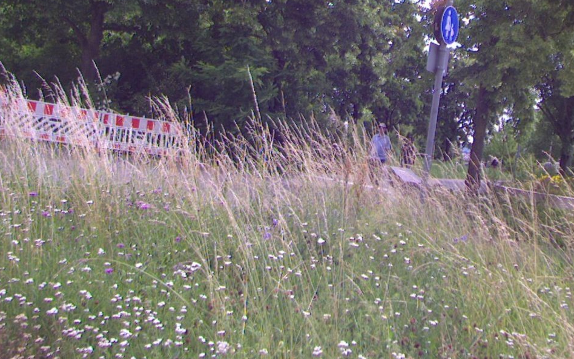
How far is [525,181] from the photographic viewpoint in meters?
21.2

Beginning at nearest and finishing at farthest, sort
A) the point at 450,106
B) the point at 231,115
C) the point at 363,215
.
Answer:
the point at 363,215 → the point at 231,115 → the point at 450,106

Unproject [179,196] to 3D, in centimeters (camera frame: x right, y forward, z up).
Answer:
(-87, 508, -12)

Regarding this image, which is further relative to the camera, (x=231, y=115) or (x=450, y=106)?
(x=450, y=106)

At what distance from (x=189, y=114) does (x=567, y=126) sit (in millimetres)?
18255

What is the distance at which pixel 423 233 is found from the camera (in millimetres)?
5609

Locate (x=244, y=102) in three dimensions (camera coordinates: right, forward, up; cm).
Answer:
(-117, 1705, 213)

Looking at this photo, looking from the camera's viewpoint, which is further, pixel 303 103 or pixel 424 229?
pixel 303 103

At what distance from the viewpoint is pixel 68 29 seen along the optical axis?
74.5 feet

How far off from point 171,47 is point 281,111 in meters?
4.78

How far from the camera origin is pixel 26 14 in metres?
19.8

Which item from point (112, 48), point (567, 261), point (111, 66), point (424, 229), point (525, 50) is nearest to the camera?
point (424, 229)

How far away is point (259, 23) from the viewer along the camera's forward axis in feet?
63.6

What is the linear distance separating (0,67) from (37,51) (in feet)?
8.70

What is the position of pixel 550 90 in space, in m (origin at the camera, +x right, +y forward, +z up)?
(12.14, 26.18, 3.90)

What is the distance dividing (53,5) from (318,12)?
8.71 m

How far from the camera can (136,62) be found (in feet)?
65.3

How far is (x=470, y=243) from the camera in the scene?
581cm

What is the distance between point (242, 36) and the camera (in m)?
18.9

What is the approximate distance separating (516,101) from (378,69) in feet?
13.4

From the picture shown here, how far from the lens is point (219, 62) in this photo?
58.0 ft

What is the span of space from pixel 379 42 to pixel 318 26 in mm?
2025
